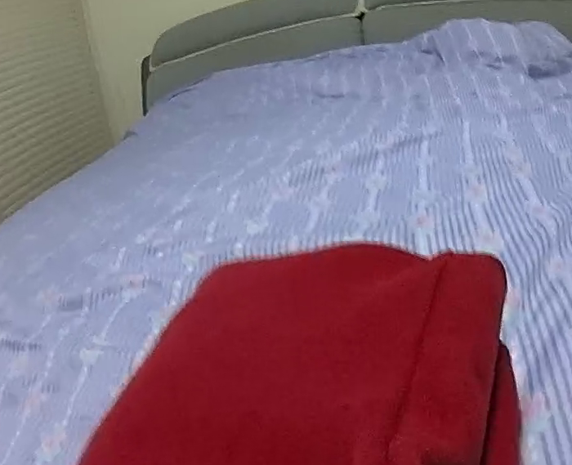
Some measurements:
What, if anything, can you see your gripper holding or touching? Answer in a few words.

Nothing; no gripper is visible

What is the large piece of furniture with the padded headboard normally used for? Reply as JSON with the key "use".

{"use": "sleeping or resting on"}

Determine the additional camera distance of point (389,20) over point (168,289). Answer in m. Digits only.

1.257

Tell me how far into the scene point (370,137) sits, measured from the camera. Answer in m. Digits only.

0.691

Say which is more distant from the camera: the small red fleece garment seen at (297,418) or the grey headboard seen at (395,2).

grey headboard

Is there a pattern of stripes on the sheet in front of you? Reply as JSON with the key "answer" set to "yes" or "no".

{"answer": "yes"}

